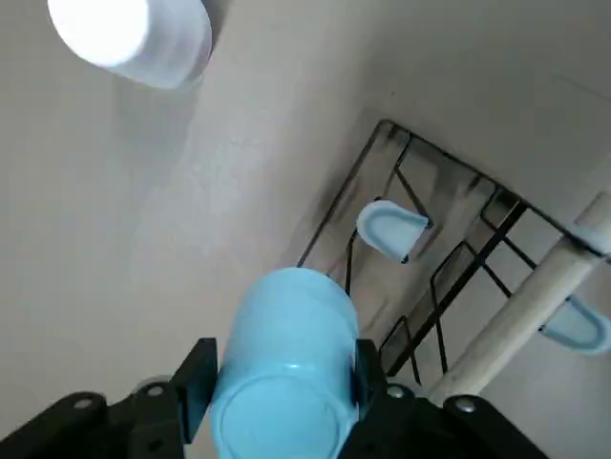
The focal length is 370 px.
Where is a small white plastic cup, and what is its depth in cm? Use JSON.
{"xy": [151, 42], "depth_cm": 20.7}
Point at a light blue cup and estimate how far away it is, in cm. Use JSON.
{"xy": [283, 405], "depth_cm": 12.7}
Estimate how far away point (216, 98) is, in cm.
28.5
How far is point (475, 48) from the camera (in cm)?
26.2
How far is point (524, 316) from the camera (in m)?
0.133
